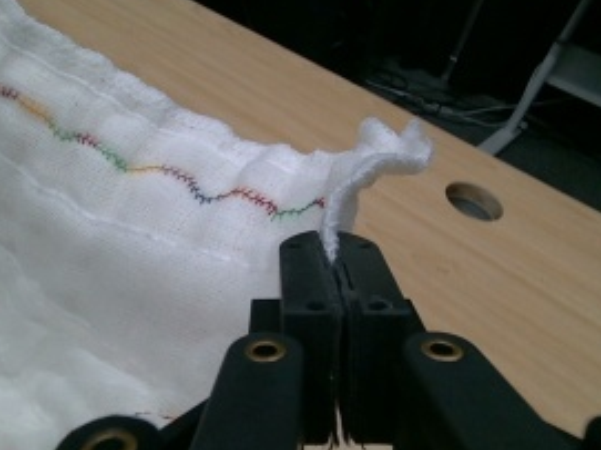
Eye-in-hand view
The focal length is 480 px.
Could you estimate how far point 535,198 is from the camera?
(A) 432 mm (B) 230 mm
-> A
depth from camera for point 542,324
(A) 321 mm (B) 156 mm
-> A
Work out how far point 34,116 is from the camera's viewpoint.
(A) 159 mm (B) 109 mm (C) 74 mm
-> A
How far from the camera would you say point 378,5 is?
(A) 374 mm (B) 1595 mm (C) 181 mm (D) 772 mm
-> B
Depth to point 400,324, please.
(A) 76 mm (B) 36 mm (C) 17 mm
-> A
